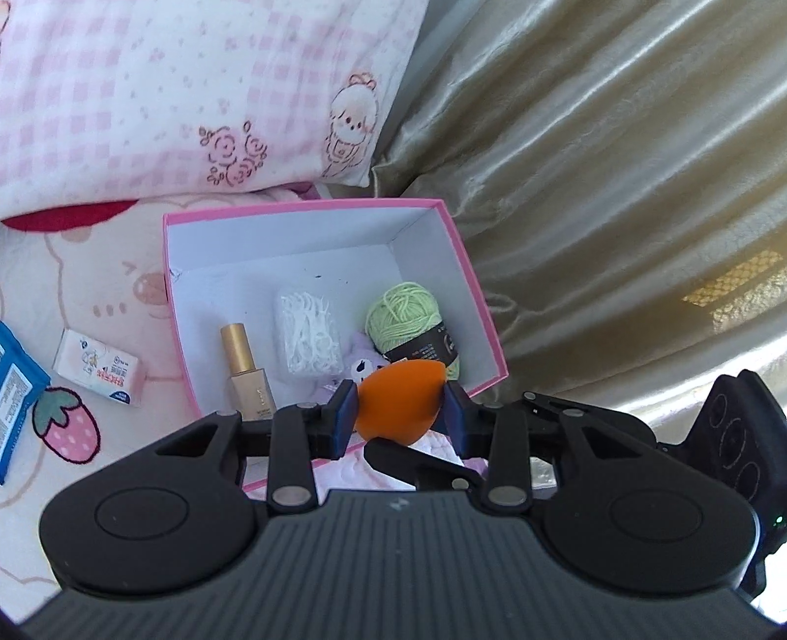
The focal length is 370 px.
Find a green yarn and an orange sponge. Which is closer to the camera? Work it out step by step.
Green yarn: pixel (406, 312), depth ≈ 36.5 cm
Orange sponge: pixel (400, 399), depth ≈ 14.7 cm
Comparison: 14.7 < 36.5
Closer: orange sponge
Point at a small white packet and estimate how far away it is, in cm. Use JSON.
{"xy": [99, 368], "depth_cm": 23.3}
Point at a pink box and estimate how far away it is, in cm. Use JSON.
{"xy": [227, 261], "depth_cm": 34.5}
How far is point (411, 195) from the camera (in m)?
0.707
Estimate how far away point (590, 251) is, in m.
0.552
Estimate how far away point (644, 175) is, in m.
0.440
